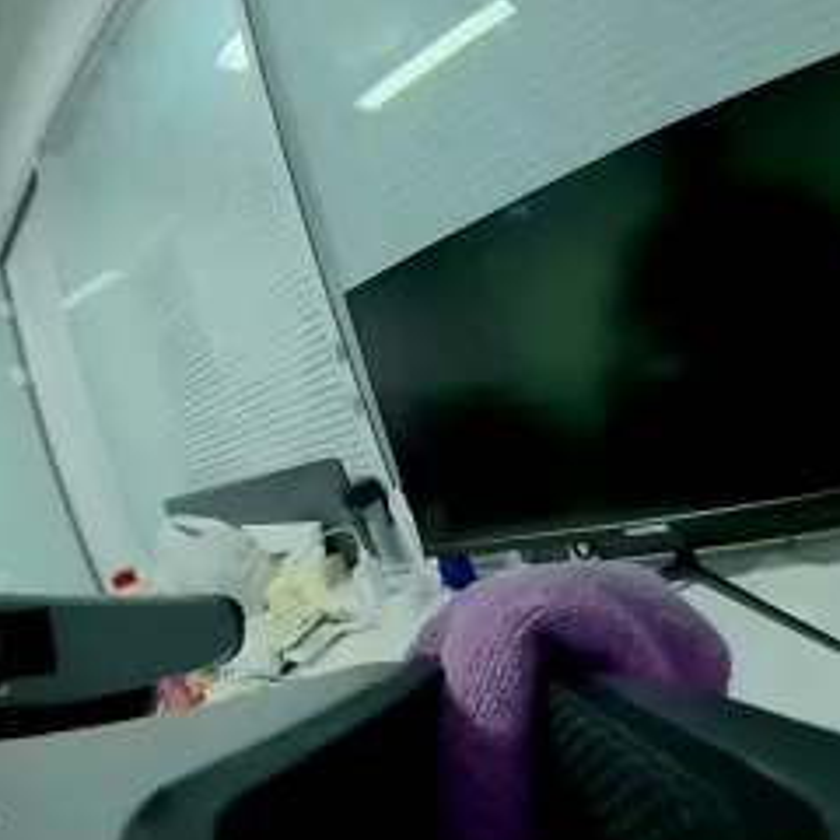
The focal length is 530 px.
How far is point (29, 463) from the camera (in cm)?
191.8
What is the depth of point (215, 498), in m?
1.151
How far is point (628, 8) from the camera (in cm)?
56.4
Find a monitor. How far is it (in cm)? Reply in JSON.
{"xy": [663, 327], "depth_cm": 46.7}
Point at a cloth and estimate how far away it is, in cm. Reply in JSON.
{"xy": [502, 810], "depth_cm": 9.3}
